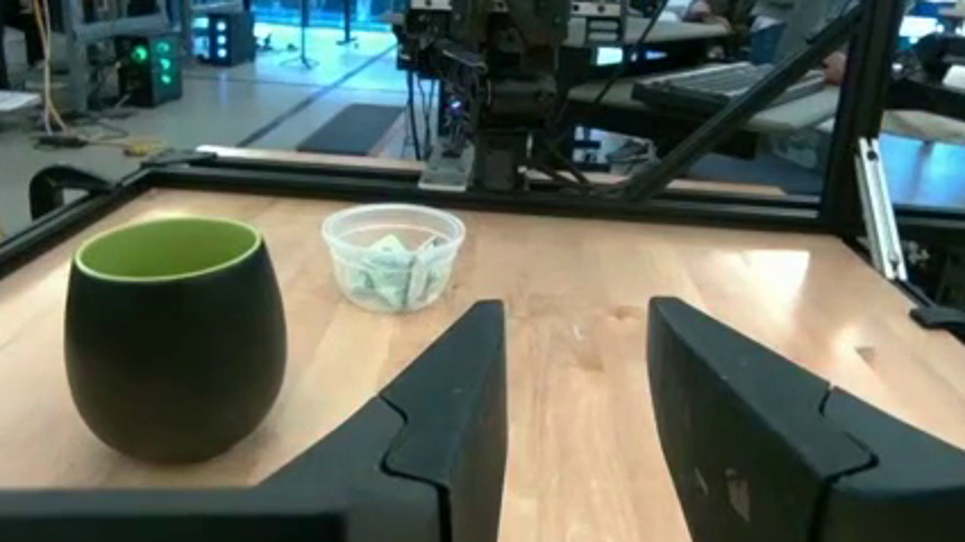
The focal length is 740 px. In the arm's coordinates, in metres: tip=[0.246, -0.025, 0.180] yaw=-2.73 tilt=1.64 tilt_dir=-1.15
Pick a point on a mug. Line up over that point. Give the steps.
Mug: at (178, 334)
Where the gripper would land: below the image
Offset right in the image ≈ -0.148 m
Offset up in the image ≈ 0.194 m
Image right, in the arm's axes = (cos(yaw), sin(yaw)) = (cos(-2.73), sin(-2.73)) = (-0.916, -0.400)
Image up, in the arm's axes = (-sin(yaw), cos(yaw)) = (0.400, -0.916)
Move = offset right * image right + offset up * image up = -0.148 * (-0.916, -0.400) + 0.194 * (0.400, -0.916) = (0.213, -0.119) m
New position = tip + move = (0.246, -0.025) + (0.213, -0.119) = (0.459, -0.144) m
Distance to move = sqrt(0.213^2 + (-0.119)^2) = 0.244 m
Lined up before the move (within 0.02 m)? 0.244 >= 0.02, so no
